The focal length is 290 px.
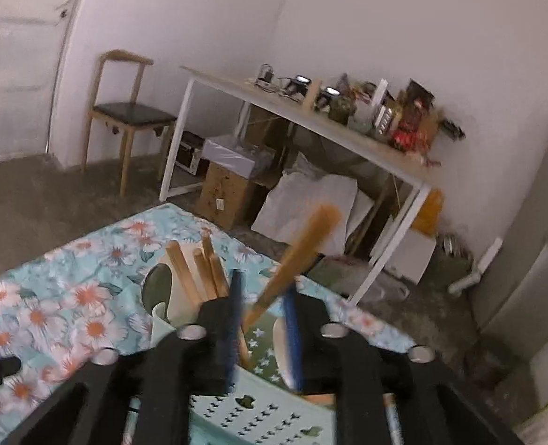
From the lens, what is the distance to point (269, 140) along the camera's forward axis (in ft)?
6.366

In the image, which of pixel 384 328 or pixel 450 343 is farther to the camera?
pixel 450 343

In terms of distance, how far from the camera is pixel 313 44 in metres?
2.078

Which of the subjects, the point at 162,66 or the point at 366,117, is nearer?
the point at 366,117

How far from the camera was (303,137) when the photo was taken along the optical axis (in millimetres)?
2147

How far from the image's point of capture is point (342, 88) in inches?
68.48

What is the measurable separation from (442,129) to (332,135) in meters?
1.247

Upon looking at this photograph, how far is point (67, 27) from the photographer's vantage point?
102.9 cm

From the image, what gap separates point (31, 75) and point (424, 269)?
2.644 m

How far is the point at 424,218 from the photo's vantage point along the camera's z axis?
67.83 inches

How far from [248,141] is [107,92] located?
90.1 cm

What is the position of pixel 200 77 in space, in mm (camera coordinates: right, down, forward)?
(-330, -658, 1166)

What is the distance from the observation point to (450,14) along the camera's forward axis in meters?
1.479

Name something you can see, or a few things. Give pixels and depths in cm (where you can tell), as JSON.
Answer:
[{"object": "wooden stick", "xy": [296, 258]}, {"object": "holder", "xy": [263, 413], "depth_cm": 19.6}]

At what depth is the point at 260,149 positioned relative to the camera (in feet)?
5.059

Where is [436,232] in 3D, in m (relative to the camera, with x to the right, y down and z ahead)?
(1.197, 0.089, 1.888)

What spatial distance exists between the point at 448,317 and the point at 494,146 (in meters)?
1.269

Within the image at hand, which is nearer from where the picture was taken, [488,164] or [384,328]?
[384,328]
